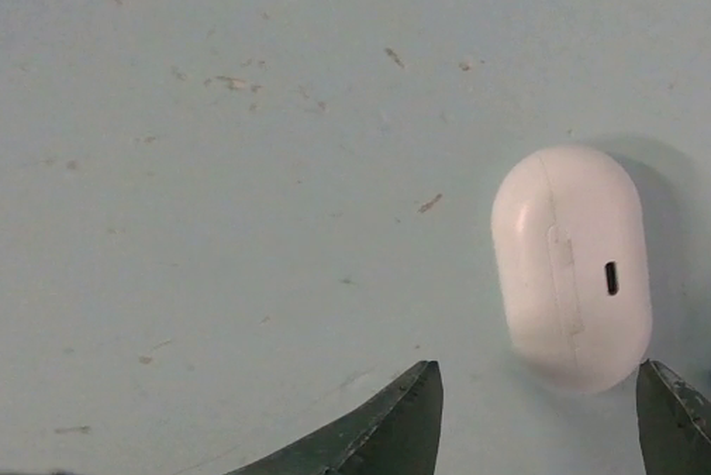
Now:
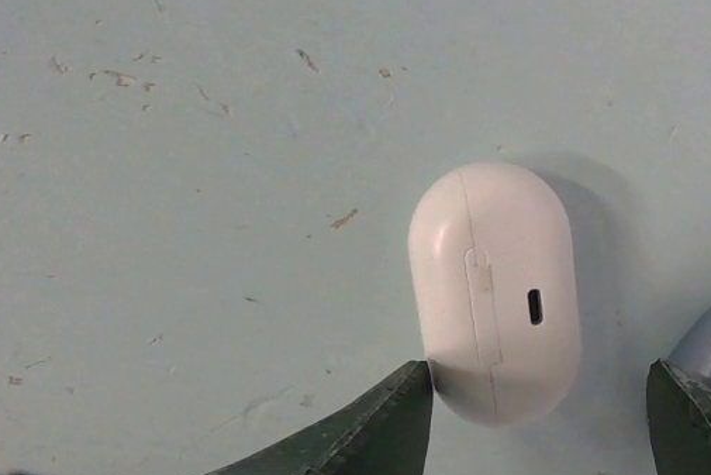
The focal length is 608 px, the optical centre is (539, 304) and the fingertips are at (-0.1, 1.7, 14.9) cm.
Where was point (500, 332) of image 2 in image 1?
[579, 302]
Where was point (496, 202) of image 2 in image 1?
[574, 181]
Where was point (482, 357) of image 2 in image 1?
[563, 327]
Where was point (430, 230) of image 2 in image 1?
[512, 210]
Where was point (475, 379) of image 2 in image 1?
[557, 348]
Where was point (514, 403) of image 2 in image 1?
[594, 370]
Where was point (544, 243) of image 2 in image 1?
[618, 218]
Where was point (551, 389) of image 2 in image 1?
[626, 356]
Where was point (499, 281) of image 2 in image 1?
[578, 255]
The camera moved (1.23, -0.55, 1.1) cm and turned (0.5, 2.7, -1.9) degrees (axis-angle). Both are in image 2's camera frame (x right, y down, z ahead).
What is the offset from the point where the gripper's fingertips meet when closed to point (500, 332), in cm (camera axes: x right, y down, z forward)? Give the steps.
Match in image 1: (579, 302)
Lens distortion: small
With the camera's turn undone = (579, 302) rotated by (-0.5, -2.7, 1.9) degrees = (550, 308)
Parallax in x = 550 - 500 = 50 px
Pixels from centre = 550 - 539 = 11 px
Depth = (focal length · move right - pixels from centre · move ahead) / parallax = (608 · 1.23 - 11 · 1.1) / 50 = (747.84 - 12.1) / 50 = 735.74 / 50 = 14.7 cm
Right of the camera = (x - centre x) · depth / focal length = (500 - 539) · 14.7 / 608 = -0.9 cm
Down from the camera = (y - centre y) · depth / focal length = (332 - 304) · 14.7 / 608 = 0.7 cm
Offset = (right, down, depth) - fingertips = (-0.9, 0.7, 14.7) - (-0.1, 1.7, 14.9) = (-0.8, -1.0, -0.2) cm
Is that point where the fingertips would close? maybe
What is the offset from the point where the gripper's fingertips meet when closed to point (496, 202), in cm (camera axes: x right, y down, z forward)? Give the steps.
Match in image 1: (574, 181)
Lens distortion: small
With the camera's turn undone = (574, 181) rotated by (-0.5, -2.7, 1.9) degrees = (549, 187)
Parallax in x = 549 - 496 = 53 px
Pixels from centre = 549 - 539 = 10 px
Depth = (focal length · move right - pixels from centre · move ahead) / parallax = (608 · 1.23 - 10 · 1.1) / 53 = (747.84 - 11) / 53 = 736.84 / 53 = 13.9 cm
Right of the camera = (x - centre x) · depth / focal length = (496 - 539) · 13.9 / 608 = -1.0 cm
Down from the camera = (y - centre y) · depth / focal length = (202 - 304) · 13.9 / 608 = -2.3 cm
Offset = (right, down, depth) - fingertips = (-1.0, -2.3, 13.9) - (-0.1, 1.7, 14.9) = (-0.9, -4.0, -1.0) cm
Is that point where the fingertips would close? no
